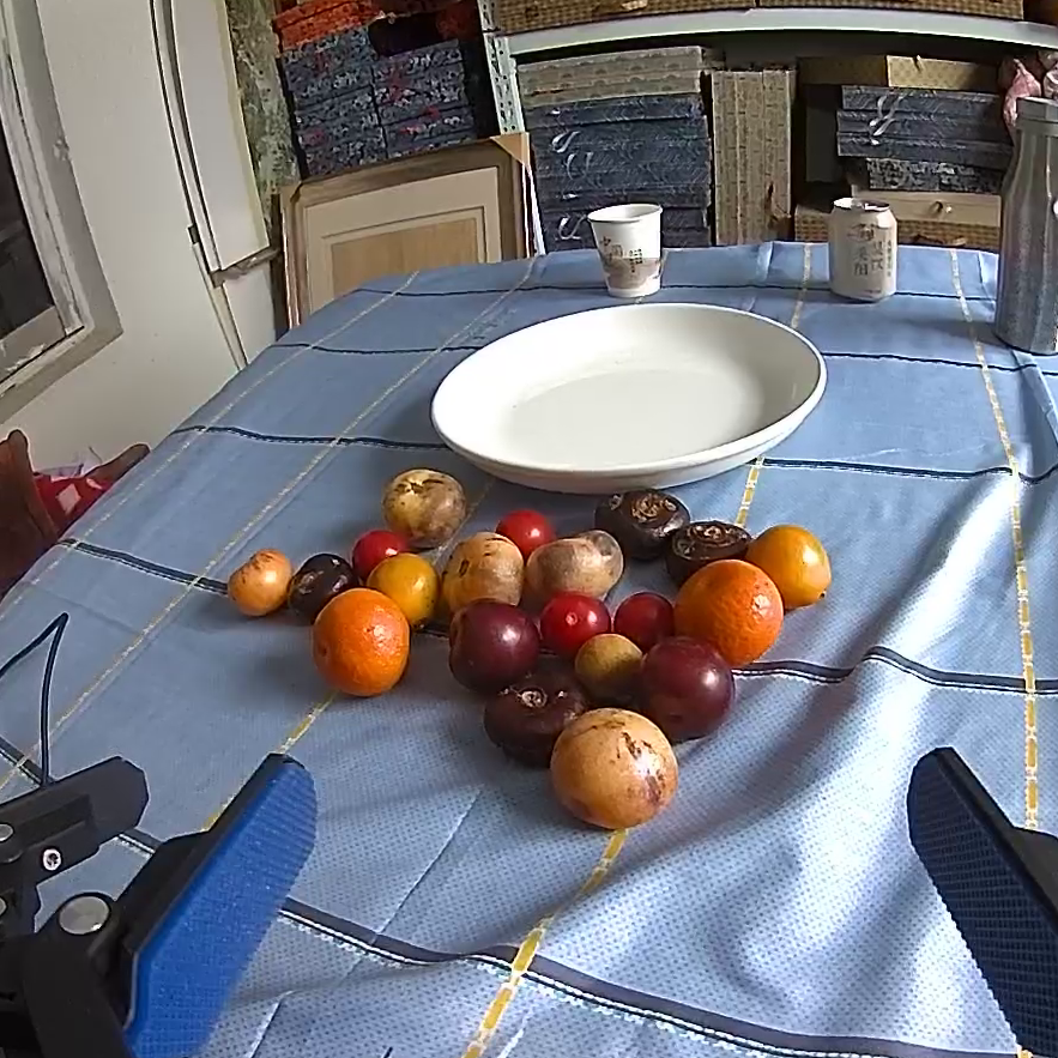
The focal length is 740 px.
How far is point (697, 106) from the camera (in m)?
1.315
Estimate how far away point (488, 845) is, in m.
0.245
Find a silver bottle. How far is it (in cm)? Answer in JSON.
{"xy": [1040, 251], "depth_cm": 47.8}
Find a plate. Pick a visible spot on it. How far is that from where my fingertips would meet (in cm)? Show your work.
Where the fingertips would meet: pixel (622, 755), depth ≈ 12.9 cm
Plate: pixel (660, 391), depth ≈ 51.1 cm
Forward = object depth − fingertip depth = 51.1 − 12.9 = 38.2 cm
Right of the fingertips ≈ 3.0 cm
Down from the fingertips ≈ -14.9 cm
Distance = √(forward² + right² + down²) = √(38.2² + 3.0² + (-14.9)²) = 41.1 cm
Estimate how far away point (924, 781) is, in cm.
10.5
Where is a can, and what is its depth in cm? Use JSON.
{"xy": [860, 223], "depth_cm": 58.8}
